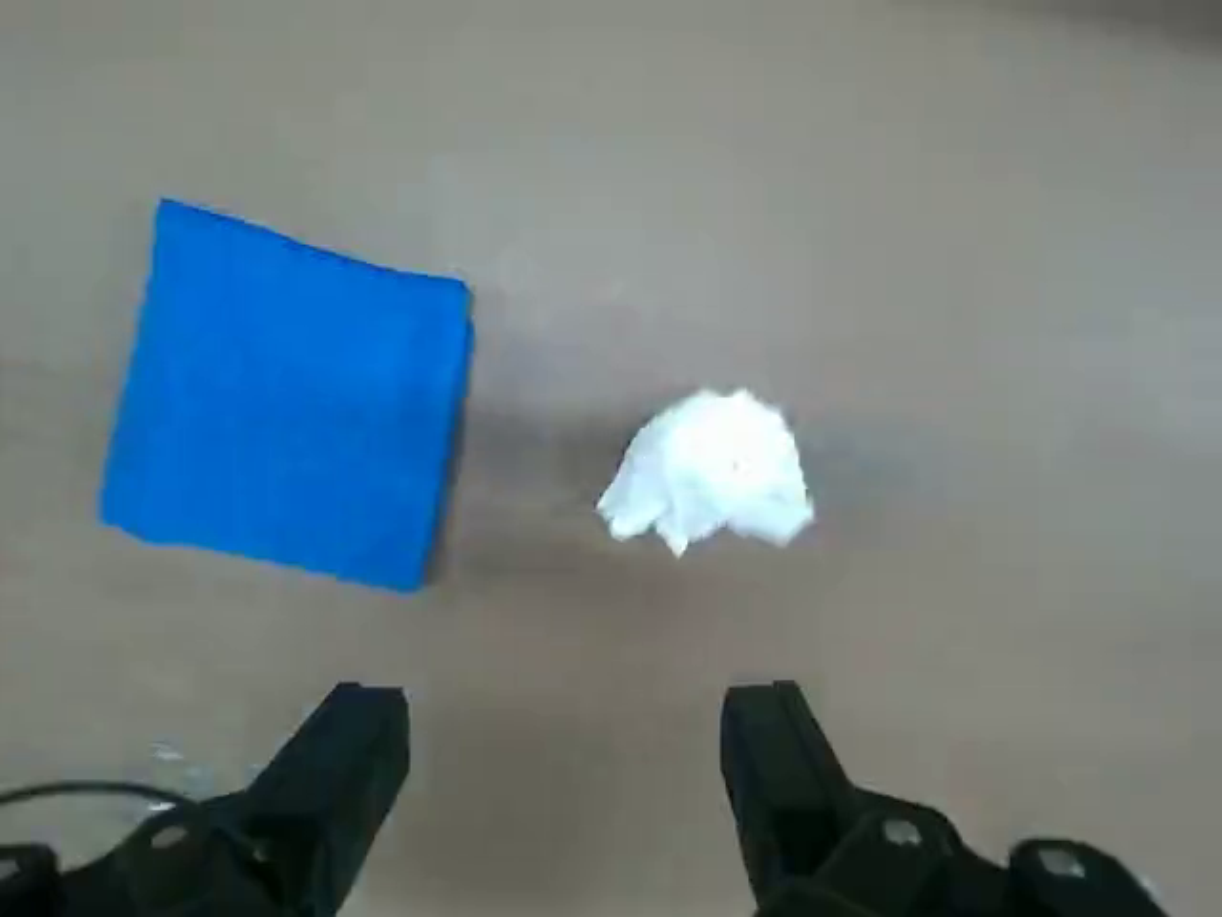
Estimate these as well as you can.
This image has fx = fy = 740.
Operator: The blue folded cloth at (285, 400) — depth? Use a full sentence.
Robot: The distance between the lens and the blue folded cloth at (285, 400) is 41.4 cm.
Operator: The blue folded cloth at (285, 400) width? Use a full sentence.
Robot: The blue folded cloth at (285, 400) measures 17.7 cm across.
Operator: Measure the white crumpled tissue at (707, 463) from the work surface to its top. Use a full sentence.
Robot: As it sits, the white crumpled tissue at (707, 463) is 4.4 cm tall.
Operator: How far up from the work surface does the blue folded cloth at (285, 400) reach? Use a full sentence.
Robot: As it sits, the blue folded cloth at (285, 400) is 3.7 cm tall.
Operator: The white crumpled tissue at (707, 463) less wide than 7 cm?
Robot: No.
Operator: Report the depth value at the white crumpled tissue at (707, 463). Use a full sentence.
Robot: In this image, the depth of the white crumpled tissue at (707, 463) is roughly 43.1 cm.
